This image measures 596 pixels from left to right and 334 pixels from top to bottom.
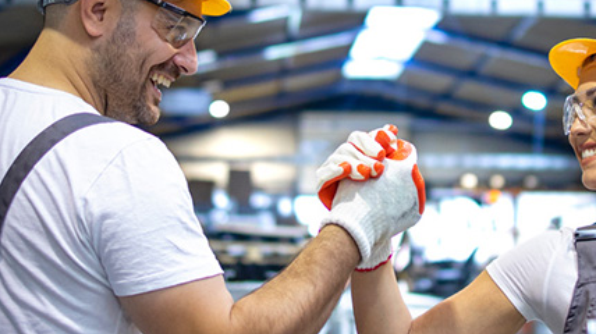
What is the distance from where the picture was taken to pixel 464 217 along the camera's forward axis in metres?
23.9

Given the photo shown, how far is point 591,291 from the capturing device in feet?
7.28

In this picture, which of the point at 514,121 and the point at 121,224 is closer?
the point at 121,224

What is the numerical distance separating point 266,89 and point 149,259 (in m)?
24.7

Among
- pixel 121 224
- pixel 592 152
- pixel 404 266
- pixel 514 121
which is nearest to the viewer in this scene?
pixel 121 224

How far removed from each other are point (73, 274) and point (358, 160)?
2.30 feet

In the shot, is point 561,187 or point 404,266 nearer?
point 404,266

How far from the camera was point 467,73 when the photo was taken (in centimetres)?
2324

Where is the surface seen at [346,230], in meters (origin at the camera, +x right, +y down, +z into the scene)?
(0.10, 0.13, 1.97)

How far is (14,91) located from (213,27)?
16.3 m

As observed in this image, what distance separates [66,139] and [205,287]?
14.1 inches

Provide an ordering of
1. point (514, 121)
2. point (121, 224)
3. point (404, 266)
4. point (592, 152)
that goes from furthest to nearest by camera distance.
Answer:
point (514, 121), point (404, 266), point (592, 152), point (121, 224)

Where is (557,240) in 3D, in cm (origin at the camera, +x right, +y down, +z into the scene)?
(69, 19, 244)

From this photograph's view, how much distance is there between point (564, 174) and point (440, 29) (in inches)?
449

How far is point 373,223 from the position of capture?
205 centimetres

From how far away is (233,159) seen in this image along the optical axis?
2904cm

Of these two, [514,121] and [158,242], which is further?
[514,121]

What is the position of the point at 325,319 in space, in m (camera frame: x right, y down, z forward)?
(0.06, 0.30, 1.86)

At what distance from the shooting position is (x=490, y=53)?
2054 cm

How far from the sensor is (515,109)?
26570 mm

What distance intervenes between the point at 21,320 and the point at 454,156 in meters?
27.0

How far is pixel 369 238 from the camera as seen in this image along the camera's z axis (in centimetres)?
200

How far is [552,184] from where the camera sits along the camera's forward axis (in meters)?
28.8
